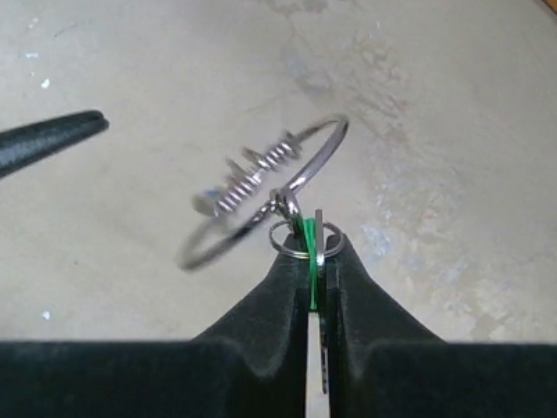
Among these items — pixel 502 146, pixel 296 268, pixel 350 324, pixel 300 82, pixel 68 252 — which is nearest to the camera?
pixel 350 324

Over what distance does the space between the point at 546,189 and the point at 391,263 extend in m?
0.170

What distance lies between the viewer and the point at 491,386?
0.032m

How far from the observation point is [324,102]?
0.442 meters

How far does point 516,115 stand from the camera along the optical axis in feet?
1.575

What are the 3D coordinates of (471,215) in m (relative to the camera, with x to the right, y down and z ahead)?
(0.172, 0.006, 0.475)

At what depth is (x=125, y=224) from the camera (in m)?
0.415

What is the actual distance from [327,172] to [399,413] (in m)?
0.417

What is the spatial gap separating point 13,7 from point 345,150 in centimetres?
26.6

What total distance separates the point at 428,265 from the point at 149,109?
0.867ft

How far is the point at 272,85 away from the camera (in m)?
0.433

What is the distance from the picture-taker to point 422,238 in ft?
1.528

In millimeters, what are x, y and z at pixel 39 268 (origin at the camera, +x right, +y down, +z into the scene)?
(-170, 42, 404)

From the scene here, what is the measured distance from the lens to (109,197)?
1.350ft

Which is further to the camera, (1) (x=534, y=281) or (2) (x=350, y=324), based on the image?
(1) (x=534, y=281)

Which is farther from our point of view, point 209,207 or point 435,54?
point 435,54

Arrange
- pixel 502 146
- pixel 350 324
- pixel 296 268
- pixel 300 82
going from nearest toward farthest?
pixel 350 324, pixel 296 268, pixel 300 82, pixel 502 146

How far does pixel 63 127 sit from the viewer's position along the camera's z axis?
118mm

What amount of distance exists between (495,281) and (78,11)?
0.409 meters

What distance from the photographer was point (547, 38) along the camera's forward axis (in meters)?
0.484

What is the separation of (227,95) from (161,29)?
0.224 feet

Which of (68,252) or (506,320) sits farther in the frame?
(506,320)

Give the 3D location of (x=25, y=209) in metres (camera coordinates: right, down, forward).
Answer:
(-0.178, 0.000, 0.400)
